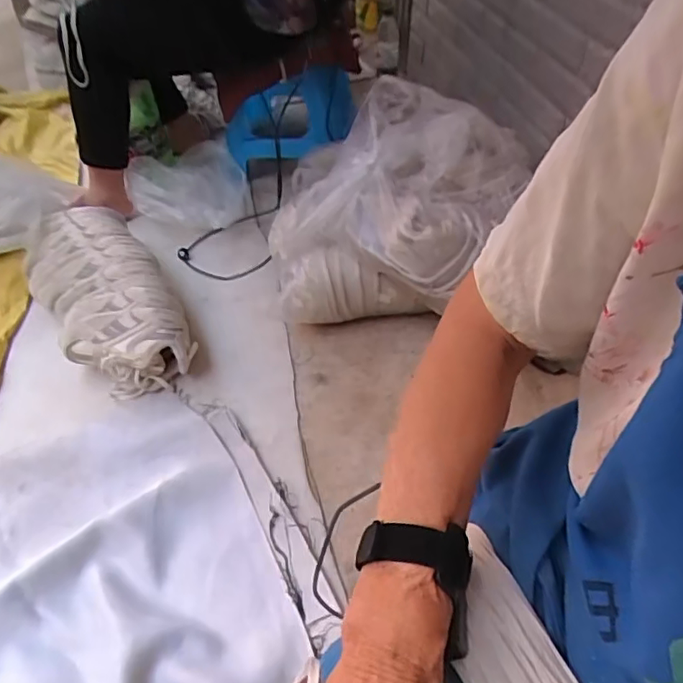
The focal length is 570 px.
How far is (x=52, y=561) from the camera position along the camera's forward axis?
2.507 feet

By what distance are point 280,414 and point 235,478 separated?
14.4 centimetres

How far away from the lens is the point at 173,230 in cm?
129.1

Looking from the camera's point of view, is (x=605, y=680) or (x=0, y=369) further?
(x=0, y=369)

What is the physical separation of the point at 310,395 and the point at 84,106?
2.781 ft

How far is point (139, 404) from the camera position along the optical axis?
986mm

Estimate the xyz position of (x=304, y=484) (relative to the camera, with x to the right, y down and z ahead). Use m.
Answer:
(-0.056, 0.215, 0.861)

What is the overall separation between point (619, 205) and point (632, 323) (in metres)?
0.06

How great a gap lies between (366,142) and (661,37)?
812 mm

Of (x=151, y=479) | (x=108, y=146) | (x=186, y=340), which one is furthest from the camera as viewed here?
(x=108, y=146)

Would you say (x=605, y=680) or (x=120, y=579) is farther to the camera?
(x=120, y=579)

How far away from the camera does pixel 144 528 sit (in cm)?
80.5

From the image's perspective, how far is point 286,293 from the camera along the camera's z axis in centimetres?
103.3

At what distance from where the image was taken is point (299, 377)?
1014 mm

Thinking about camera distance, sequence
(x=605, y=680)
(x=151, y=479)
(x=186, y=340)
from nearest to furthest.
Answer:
1. (x=605, y=680)
2. (x=151, y=479)
3. (x=186, y=340)

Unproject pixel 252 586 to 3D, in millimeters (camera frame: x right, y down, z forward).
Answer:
(-118, 324, 759)

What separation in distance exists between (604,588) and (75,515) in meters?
0.79

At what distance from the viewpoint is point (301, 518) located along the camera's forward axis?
0.82m

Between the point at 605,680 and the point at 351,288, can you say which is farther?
the point at 351,288

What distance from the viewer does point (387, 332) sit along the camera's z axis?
1.08 metres

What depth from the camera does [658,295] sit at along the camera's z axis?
0.27 meters

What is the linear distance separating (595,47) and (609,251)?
0.98m

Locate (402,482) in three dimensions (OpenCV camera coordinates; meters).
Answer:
(0.035, 0.081, 0.331)
